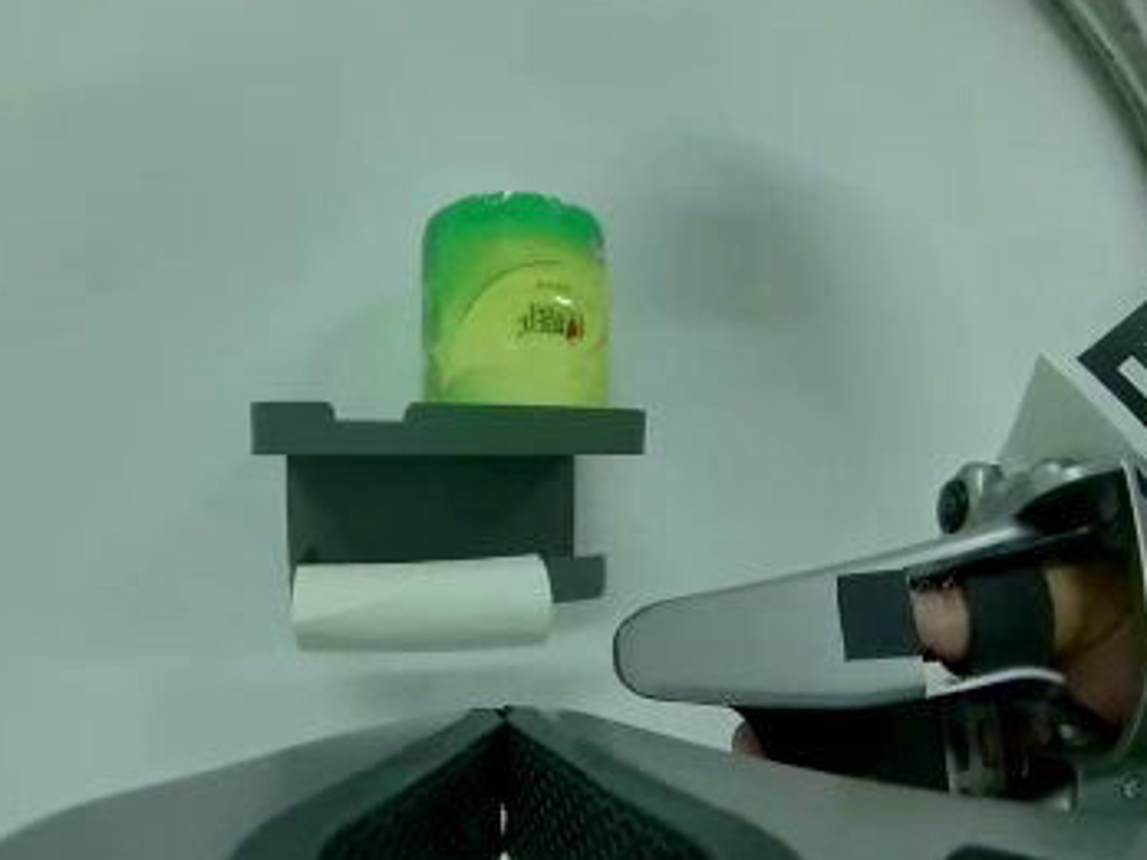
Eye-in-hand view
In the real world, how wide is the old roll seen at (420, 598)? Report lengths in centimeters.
A gripper closing on the old roll seen at (420, 598) needs an opening of about 3.4 centimeters.
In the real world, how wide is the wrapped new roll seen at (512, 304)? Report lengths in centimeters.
A gripper closing on the wrapped new roll seen at (512, 304) needs an opening of about 8.3 centimeters.
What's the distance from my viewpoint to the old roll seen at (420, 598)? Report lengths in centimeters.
From where the picture was taken, the old roll seen at (420, 598) is about 19.1 centimeters away.
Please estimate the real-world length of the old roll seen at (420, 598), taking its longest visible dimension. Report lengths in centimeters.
At full length, the old roll seen at (420, 598) measures close to 10.2 centimeters.
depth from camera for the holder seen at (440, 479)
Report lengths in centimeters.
The z-distance from the camera to the holder seen at (440, 479) is 28.2 centimeters.
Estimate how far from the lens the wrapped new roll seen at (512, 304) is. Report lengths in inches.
Along the camera's viewing axis, the wrapped new roll seen at (512, 304) is 7.8 inches out.
